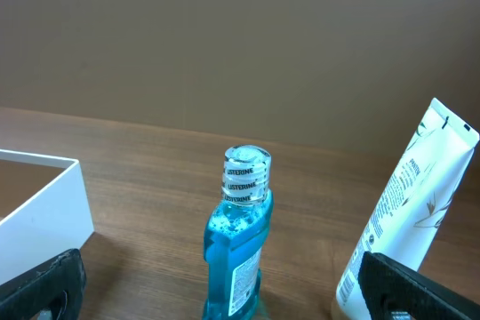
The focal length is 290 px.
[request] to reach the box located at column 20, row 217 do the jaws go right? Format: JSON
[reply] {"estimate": false}
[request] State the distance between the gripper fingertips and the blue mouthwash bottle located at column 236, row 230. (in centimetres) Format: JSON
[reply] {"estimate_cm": 9.2}
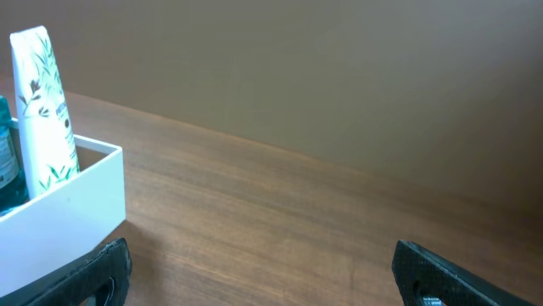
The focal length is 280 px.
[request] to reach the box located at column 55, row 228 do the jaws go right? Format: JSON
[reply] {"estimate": false}
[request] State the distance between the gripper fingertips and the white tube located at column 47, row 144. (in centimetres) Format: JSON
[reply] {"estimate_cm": 26.5}
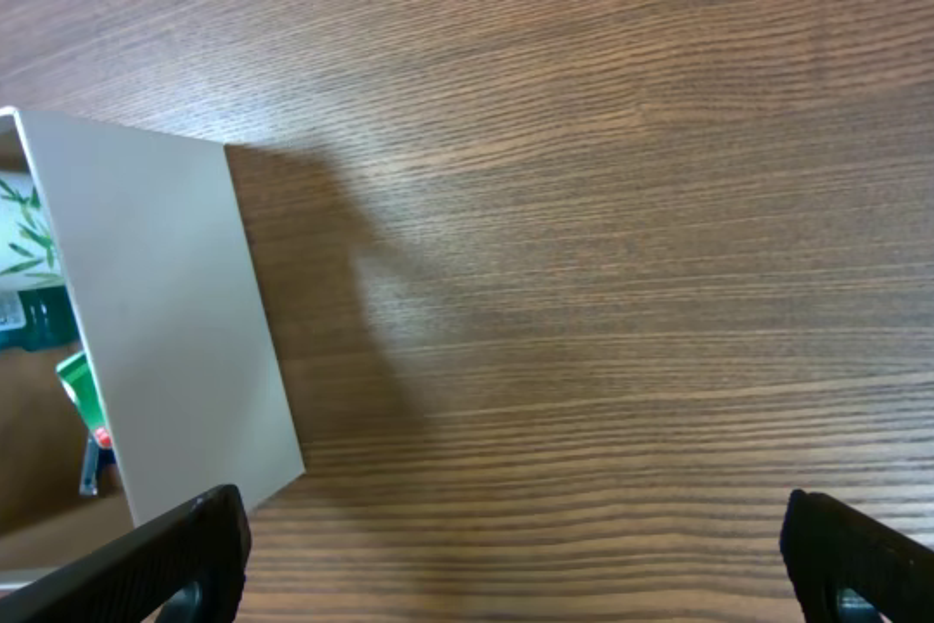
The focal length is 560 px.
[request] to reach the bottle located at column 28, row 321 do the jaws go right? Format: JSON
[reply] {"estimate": false}
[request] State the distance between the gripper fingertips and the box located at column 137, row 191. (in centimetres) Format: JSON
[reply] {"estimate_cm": 23.8}
